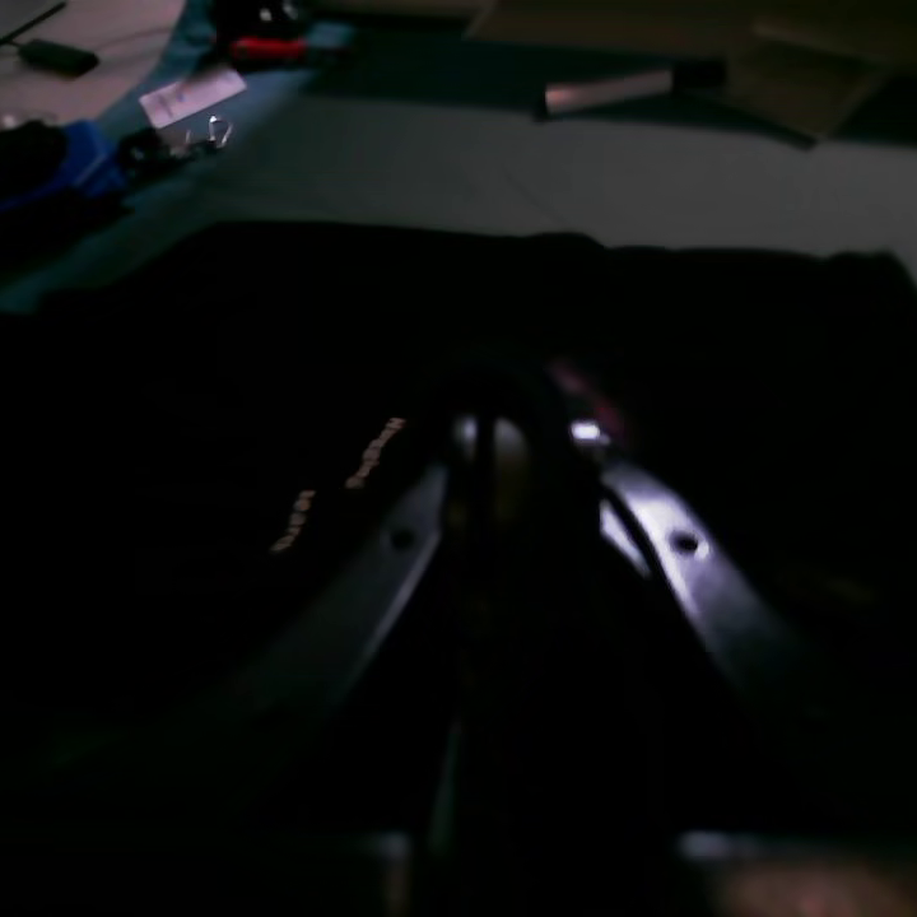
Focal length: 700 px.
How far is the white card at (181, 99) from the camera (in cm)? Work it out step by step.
Actual size: about 8.8 cm
Edges: (147, 114), (240, 75)
Size in the image = sqrt((240 - 147)^2 + (114 - 75)^2) = 101 px
Distance = focal length * actual size / size in the image = 700 * 8.8 / 101 = 61.0 cm
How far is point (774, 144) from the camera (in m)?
0.48
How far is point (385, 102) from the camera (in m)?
0.57
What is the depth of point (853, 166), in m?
0.45
